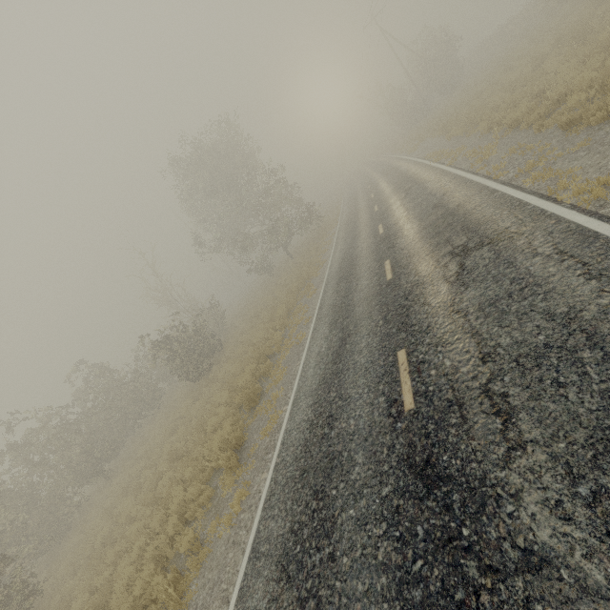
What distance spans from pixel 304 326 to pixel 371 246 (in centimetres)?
447

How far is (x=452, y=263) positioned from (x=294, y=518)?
6.06m

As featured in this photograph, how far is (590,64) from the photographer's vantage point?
9.48 meters

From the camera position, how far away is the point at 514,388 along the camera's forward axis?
3.76 meters

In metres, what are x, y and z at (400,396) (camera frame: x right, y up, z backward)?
(1.60, -1.54, -5.11)

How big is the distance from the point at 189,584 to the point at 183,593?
0.67 feet

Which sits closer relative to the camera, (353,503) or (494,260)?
(353,503)

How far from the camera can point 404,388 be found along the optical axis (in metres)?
5.18

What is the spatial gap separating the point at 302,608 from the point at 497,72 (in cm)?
2836

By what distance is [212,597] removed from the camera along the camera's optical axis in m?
5.46

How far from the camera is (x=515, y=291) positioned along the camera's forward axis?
16.3ft

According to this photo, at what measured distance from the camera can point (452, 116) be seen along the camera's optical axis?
65.8 ft

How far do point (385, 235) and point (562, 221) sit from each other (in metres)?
7.40

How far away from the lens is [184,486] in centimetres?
962

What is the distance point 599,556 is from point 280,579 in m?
3.86

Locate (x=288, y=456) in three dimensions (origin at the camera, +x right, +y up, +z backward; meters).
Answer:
(-0.36, -3.22, -6.50)

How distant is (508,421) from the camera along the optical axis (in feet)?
11.5

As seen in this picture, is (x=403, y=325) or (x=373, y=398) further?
(x=403, y=325)

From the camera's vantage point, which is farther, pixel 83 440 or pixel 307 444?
pixel 83 440

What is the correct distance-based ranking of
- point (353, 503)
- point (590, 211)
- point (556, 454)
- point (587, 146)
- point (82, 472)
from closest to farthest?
point (556, 454), point (353, 503), point (590, 211), point (587, 146), point (82, 472)

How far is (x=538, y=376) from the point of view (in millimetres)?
3666

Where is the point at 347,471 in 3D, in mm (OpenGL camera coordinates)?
(670, -2629, -4820)

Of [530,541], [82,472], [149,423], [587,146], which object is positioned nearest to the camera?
[530,541]
